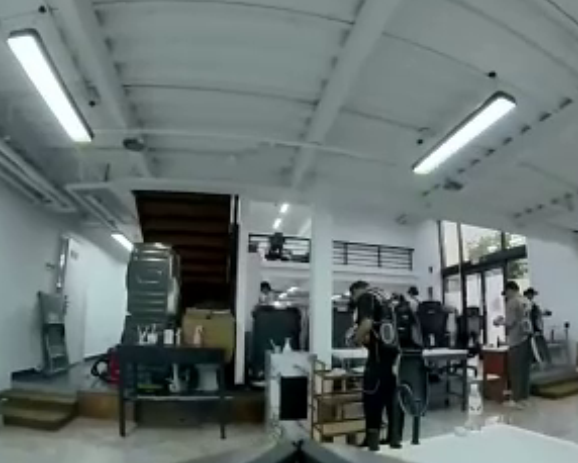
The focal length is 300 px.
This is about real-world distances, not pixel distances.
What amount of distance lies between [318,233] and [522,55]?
254.6 cm

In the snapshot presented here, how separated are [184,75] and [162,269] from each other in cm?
202.0

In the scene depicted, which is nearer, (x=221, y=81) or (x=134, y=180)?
(x=221, y=81)

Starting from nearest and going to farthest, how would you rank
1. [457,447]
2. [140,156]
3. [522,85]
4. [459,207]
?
[457,447] < [522,85] < [140,156] < [459,207]

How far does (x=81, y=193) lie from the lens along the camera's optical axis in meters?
3.363

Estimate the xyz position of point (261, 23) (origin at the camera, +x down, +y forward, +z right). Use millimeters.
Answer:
(-1313, 1793, -167)

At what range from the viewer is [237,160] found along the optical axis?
3383mm

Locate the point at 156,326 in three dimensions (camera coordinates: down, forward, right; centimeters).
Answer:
(92.6, 282.8, -135.2)

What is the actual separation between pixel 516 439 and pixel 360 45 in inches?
88.21

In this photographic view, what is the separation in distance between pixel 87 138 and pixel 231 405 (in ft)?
9.162

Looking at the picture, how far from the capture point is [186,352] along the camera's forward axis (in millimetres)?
2445

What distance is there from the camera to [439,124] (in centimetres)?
259.9

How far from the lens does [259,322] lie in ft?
10.889

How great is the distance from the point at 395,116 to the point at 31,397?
4.358 m

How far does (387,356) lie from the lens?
192.7 cm

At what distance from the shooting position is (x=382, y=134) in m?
2.845

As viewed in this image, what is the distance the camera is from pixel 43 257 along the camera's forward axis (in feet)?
11.138

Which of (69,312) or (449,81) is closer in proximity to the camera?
(449,81)

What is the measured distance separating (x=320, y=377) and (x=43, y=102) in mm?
3358

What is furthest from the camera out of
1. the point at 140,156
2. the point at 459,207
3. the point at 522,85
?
the point at 459,207

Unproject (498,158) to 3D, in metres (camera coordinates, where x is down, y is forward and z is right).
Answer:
(-0.820, 2.804, 2.114)

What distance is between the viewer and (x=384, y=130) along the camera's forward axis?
278.5cm

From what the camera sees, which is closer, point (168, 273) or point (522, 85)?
point (522, 85)
